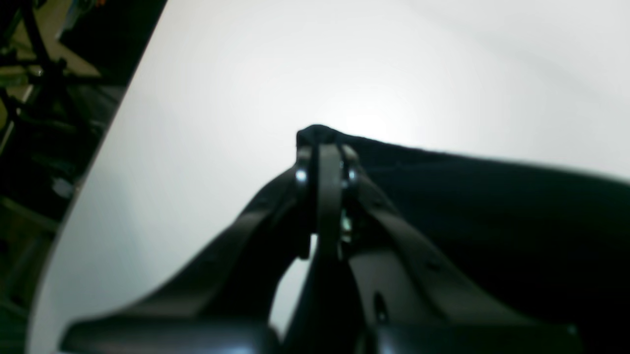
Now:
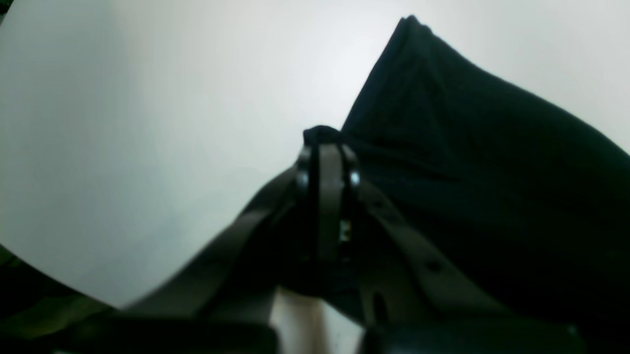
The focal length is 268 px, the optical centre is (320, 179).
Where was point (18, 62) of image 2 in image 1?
[82, 281]
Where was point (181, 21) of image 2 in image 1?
[181, 235]
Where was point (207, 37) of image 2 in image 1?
[197, 244]
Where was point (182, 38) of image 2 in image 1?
[181, 247]
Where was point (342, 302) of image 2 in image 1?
out of view
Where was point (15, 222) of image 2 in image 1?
out of view
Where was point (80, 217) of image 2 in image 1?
out of view
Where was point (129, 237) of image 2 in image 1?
out of view
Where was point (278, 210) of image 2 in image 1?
on the gripper
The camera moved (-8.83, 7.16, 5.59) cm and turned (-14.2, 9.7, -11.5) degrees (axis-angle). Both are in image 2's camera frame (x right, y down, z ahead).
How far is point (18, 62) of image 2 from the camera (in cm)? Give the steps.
Match in image 1: (82, 281)
Lens distortion: too large to triangulate
Depth ≈ 18.9 cm
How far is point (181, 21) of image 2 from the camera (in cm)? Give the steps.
Match in image 1: (181, 235)
Lens distortion: small
Without the rotation = (181, 235) rotated by (14.2, -9.7, 11.5) degrees = (116, 134)
Parallax in y = 134 − 21 = 113 px
Pixels from centre = 134 − 179 = -45 px
Depth = (focal length × move down − pixels from centre × move ahead) / parallax = (268 × 7.16 − (-45) × 5.59) / 113 = (1918.88 − (-251.55)) / 113 = 2170.43 / 113 = 19.2 cm
